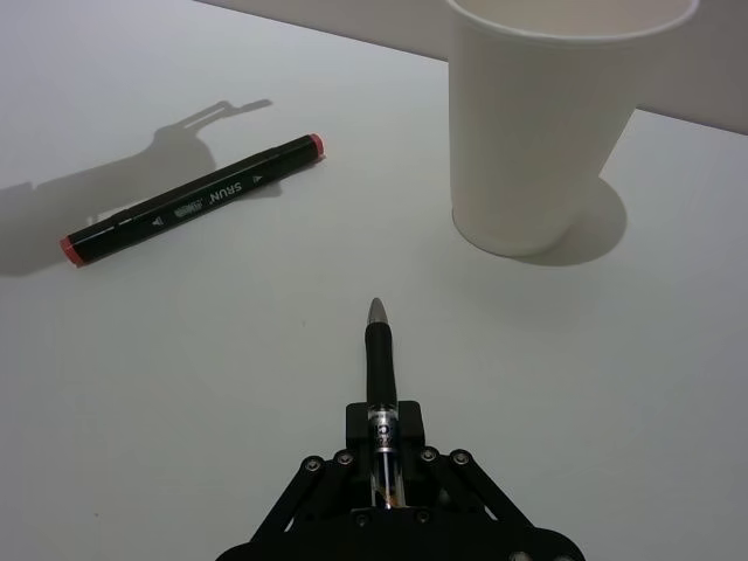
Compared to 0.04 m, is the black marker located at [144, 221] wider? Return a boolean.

False

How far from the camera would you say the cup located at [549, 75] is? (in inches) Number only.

6.2

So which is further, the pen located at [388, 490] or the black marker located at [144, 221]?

black marker

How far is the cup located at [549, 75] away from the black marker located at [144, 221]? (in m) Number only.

0.211

